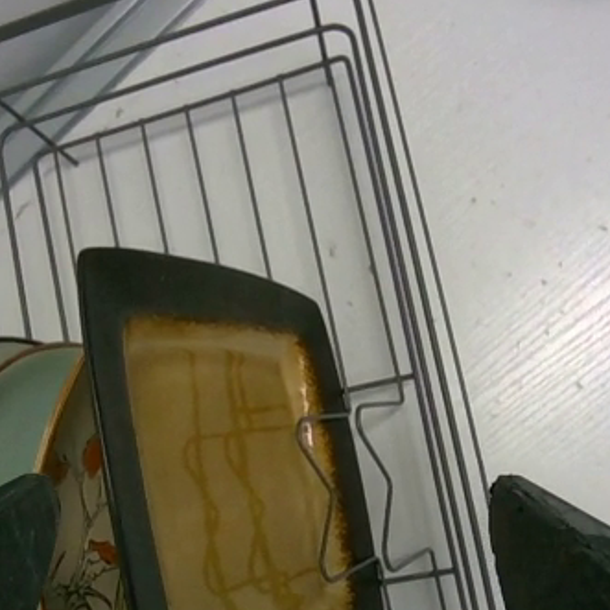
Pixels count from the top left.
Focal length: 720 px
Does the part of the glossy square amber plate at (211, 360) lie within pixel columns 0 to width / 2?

Yes

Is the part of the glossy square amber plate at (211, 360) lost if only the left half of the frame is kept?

No

